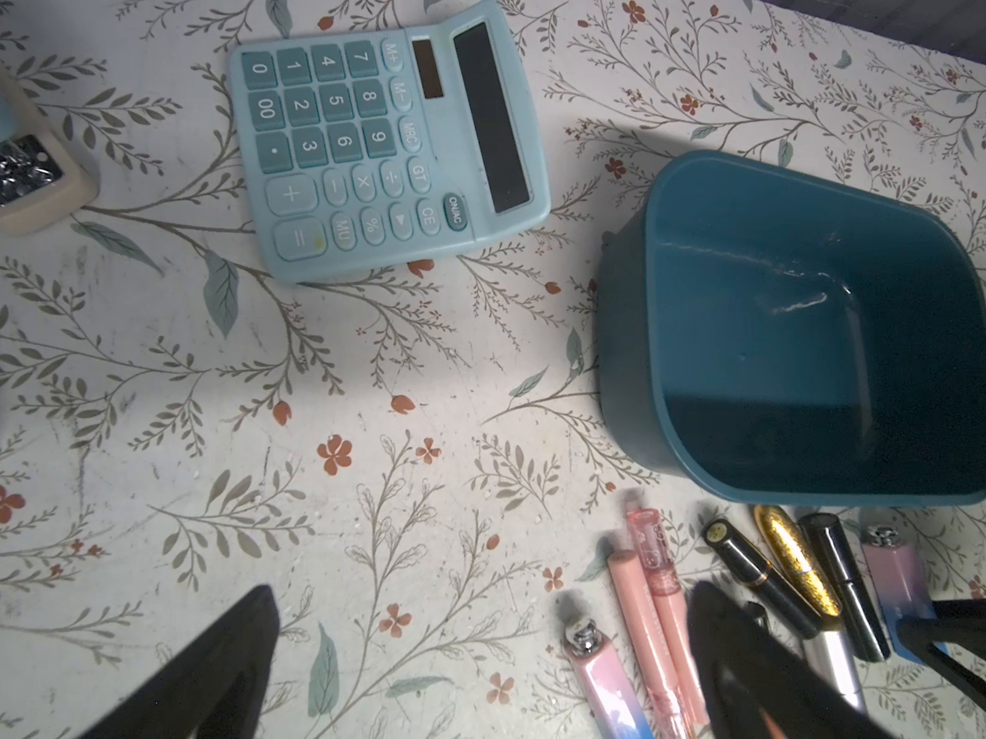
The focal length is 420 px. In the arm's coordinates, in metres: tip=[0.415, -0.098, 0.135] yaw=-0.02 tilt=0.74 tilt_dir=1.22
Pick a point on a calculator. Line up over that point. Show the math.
Calculator: at (395, 157)
Going straight down, the gripper lands at: (413, 531)
Gap right in the image ≈ -0.017 m
Gap up in the image ≈ 0.174 m
Image right, in the arm's axes = (cos(yaw), sin(yaw)) = (cos(-0.02), sin(-0.02)) = (1.000, -0.020)
Image up, in the arm's axes = (-sin(yaw), cos(yaw)) = (0.020, 1.000)
Move = gap right × image right + gap up × image up = -0.017 × (1.000, -0.020) + 0.174 × (0.020, 1.000) = (-0.014, 0.174) m
Target = tip + move = (0.415, -0.098) + (-0.014, 0.174) = (0.401, 0.076) m
Length of the move = √((-0.014)² + 0.174²) = 0.175 m
Lined up before the move (within 0.02 m)? 0.175 ≥ 0.02, so no
